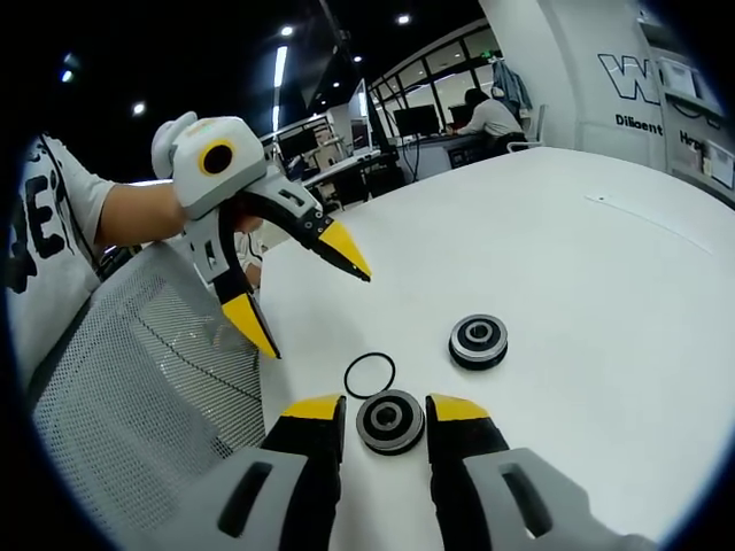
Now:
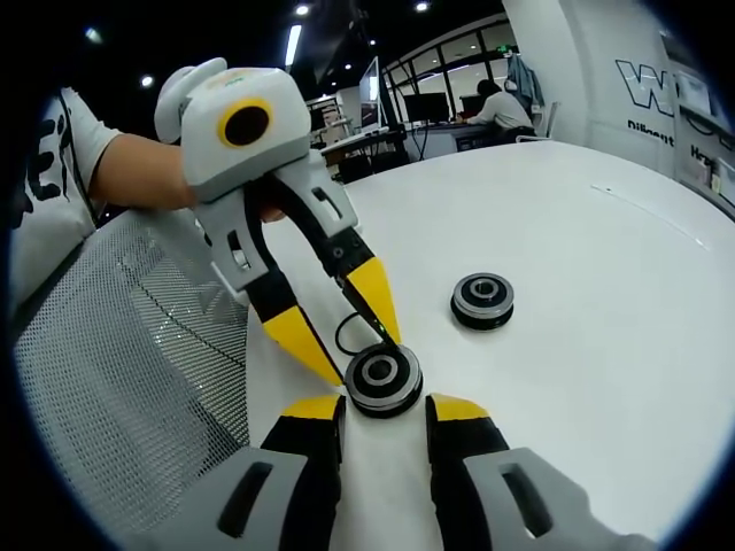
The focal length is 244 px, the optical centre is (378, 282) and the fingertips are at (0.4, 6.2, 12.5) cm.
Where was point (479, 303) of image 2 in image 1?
[475, 347]
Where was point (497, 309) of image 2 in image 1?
[492, 351]
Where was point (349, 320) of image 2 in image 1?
[355, 364]
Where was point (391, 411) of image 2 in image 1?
[396, 450]
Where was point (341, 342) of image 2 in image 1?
[350, 386]
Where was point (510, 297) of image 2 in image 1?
[504, 337]
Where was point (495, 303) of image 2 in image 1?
[490, 346]
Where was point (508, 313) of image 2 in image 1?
[503, 352]
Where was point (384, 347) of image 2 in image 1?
[389, 395]
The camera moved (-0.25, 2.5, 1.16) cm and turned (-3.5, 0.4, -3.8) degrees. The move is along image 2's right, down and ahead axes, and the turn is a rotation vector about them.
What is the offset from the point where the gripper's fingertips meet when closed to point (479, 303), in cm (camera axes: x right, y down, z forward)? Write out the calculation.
In image 1: (475, 347)
Lens distortion: too large to triangulate
Estimated depth ≈ 14.2 cm
Right of the camera ≈ 6.3 cm
Down from the camera ≈ 1.3 cm
Offset = (right, down, depth) - fingertips = (6.3, 1.3, 14.2) - (0.4, 6.2, 12.5) = (5.9, -4.9, 1.7) cm
Between the fingers? no
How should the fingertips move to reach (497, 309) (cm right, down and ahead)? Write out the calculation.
In image 1: (492, 351)
Lens distortion: too large to triangulate
Estimated depth ≈ 13.5 cm
Right of the camera ≈ 7.3 cm
Down from the camera ≈ 1.7 cm
Offset = (right, down, depth) - fingertips = (7.3, 1.7, 13.5) - (0.4, 6.2, 12.5) = (6.9, -4.5, 1.0) cm
Between the fingers? no
